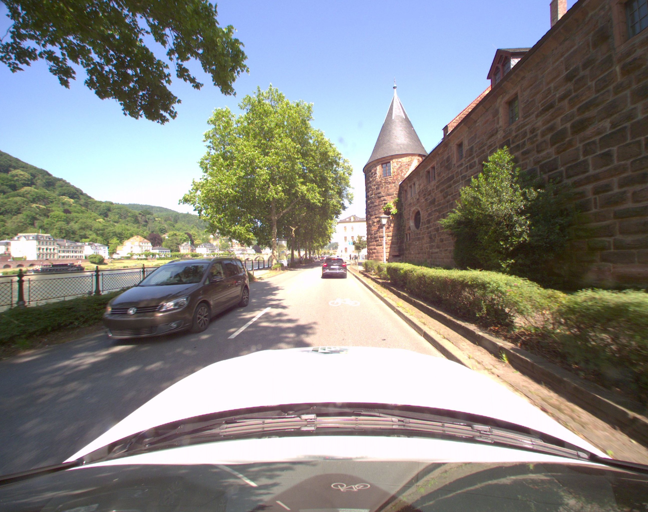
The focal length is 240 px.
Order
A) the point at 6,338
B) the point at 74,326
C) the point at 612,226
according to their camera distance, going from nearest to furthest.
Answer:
the point at 6,338, the point at 74,326, the point at 612,226

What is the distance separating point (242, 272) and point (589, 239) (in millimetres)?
10924

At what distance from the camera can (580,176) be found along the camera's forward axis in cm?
762

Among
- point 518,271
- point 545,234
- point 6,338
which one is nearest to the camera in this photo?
point 6,338

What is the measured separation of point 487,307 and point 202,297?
5.57 meters

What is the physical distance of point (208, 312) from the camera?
5.60m

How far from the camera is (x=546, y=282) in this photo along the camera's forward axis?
869 centimetres

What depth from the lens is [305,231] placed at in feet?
174

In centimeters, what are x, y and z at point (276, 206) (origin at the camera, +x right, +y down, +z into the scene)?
(-675, -625, 3170)

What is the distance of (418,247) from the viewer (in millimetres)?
21425

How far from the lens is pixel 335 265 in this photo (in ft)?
54.7

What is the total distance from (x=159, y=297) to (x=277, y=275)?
1777 centimetres

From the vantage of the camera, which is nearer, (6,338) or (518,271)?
(6,338)

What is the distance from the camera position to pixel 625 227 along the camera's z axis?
650cm

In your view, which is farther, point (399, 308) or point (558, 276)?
point (558, 276)

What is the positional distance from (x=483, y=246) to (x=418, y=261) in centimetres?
1186

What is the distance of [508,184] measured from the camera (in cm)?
900

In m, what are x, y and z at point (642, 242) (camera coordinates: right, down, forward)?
(7.94, -0.29, 6.13)

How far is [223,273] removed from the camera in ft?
23.3

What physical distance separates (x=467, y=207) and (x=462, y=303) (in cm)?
646

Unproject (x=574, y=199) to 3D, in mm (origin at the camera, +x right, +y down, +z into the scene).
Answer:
(7940, -1745, 7841)

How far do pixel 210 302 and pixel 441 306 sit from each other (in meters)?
5.36

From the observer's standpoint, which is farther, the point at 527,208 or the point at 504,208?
the point at 527,208
